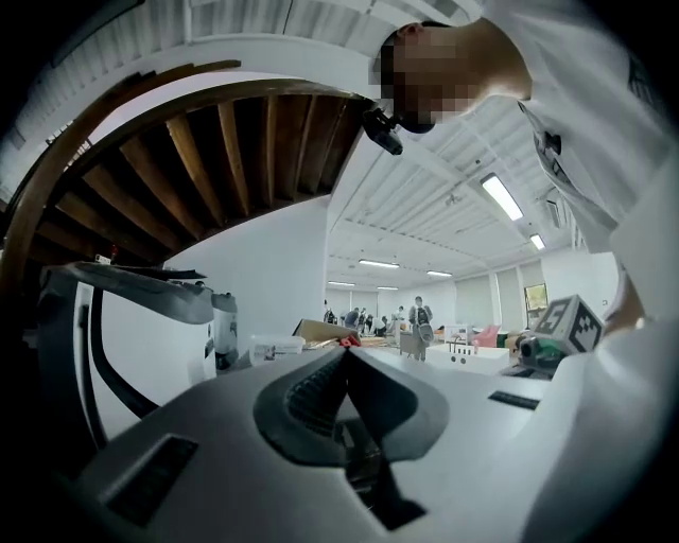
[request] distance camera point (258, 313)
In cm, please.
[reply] About 139.8 cm.
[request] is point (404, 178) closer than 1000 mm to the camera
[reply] No.
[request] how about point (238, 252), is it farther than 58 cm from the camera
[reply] Yes.
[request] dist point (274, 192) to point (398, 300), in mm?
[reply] About 5372 mm.
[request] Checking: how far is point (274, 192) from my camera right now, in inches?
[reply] About 60.4 in.
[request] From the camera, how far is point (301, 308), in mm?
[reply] About 1596 mm.
